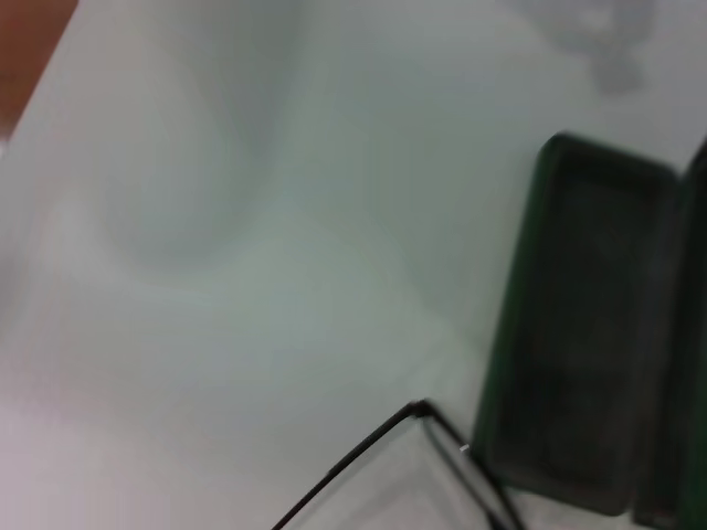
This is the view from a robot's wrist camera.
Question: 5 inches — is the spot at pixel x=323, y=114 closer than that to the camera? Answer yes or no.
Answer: No.

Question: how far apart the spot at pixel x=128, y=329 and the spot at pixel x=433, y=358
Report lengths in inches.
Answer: 4.9

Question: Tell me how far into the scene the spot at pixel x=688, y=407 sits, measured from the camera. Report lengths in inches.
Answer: 11.6

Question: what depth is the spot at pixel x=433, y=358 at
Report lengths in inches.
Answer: 11.1

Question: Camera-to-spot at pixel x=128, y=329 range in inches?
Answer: 10.5

